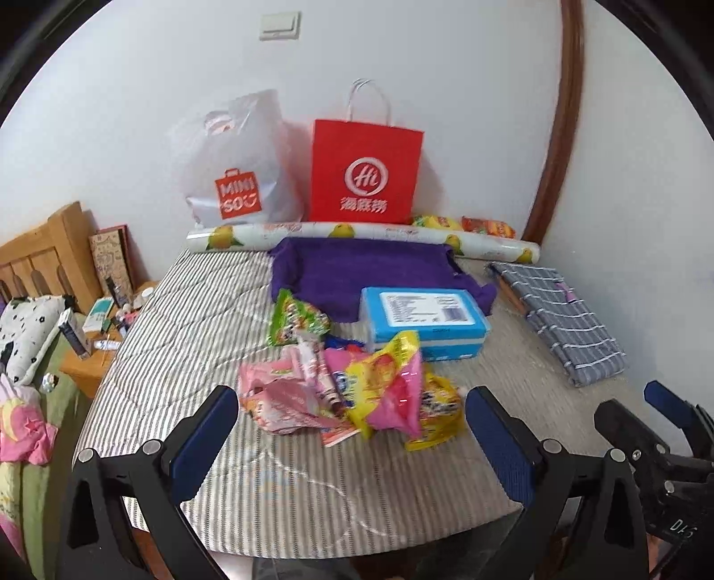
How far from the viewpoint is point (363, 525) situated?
0.604ft

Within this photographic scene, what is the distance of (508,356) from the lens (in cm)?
36.6

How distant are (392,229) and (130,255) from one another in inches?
31.27

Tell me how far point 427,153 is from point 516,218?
38.0cm

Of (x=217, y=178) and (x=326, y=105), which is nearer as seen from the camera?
(x=217, y=178)

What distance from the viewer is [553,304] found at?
1.498 ft

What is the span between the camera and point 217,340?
340 mm

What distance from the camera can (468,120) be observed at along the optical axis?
1.739ft

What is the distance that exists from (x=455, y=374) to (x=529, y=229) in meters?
0.698

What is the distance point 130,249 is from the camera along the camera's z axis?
63.5cm

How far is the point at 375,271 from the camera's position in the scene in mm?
508

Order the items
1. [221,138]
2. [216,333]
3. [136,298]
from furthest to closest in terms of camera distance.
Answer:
[136,298], [221,138], [216,333]

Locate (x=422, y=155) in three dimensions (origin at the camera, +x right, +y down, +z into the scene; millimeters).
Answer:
(179, -389, 596)

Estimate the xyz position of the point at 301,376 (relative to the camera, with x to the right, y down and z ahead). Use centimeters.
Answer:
(-5.1, 6.9, 27.7)

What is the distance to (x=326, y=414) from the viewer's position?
0.739 feet

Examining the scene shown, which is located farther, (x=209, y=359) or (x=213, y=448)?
(x=209, y=359)

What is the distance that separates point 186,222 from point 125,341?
1.455 ft

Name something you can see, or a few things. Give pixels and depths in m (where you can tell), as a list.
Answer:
- folded checked cloth [558,312]: 0.433 m
- wooden headboard [40,254]
- lemon-print roll [357,234]: 0.542 m
- red paper bag [366,172]: 0.514 m
- green packet [297,321]: 0.332 m
- cluttered bedside stand [96,357]
